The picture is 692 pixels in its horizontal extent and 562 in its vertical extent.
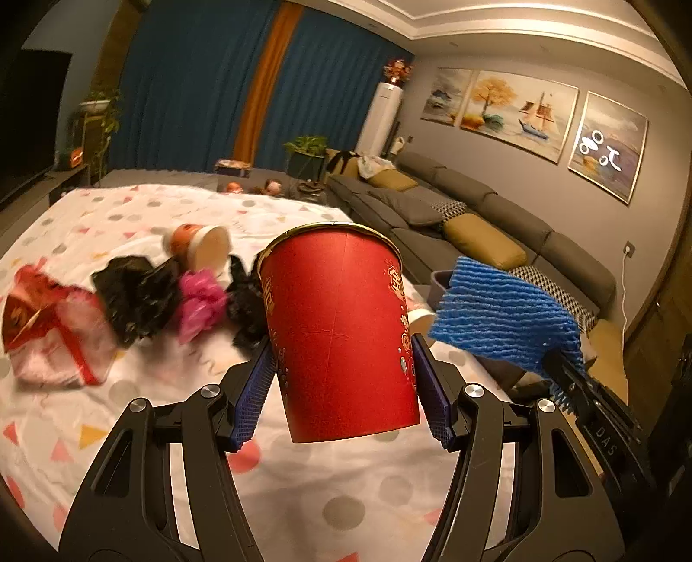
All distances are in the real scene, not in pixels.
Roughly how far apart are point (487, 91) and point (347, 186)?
179.5 cm

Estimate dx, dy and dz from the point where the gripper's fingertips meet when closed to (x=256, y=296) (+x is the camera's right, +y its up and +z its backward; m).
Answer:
(-0.085, 0.014, -0.120)

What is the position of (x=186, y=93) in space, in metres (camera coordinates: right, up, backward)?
(-1.747, 2.032, -2.026)

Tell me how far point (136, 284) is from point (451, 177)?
2.490 metres

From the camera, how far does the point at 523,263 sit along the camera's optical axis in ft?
4.810

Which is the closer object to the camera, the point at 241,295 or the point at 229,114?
the point at 241,295

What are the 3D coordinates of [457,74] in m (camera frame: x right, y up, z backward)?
(1.299, 2.287, -2.131)

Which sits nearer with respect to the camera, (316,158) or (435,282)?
(435,282)

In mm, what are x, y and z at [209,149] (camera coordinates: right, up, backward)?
(-1565, 1469, -2546)

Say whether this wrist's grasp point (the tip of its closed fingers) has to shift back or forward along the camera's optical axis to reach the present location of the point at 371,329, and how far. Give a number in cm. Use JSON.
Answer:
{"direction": "back", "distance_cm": 4.0}

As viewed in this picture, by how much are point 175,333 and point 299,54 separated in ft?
11.111

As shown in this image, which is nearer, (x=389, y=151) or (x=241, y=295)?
(x=241, y=295)

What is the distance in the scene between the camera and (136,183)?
1.932 m

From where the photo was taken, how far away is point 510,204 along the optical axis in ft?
5.562

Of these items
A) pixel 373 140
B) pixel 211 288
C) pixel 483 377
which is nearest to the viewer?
pixel 211 288

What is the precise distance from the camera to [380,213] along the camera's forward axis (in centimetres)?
184.6

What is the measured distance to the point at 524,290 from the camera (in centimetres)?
16.3

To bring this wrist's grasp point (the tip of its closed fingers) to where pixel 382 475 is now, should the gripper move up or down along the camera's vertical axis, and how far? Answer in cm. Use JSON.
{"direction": "down", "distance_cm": 13.2}

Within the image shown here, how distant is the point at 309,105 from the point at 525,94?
7.969ft

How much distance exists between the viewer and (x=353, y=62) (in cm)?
254.8

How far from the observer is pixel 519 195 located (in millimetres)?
1743

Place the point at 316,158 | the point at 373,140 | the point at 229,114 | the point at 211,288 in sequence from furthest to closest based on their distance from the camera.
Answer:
the point at 373,140, the point at 229,114, the point at 316,158, the point at 211,288

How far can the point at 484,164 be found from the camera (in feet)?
6.656

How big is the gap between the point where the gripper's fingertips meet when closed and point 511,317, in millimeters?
128

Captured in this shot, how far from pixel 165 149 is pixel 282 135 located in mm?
1442

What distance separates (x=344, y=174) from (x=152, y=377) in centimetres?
277.8

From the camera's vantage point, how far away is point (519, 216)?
1.596 meters
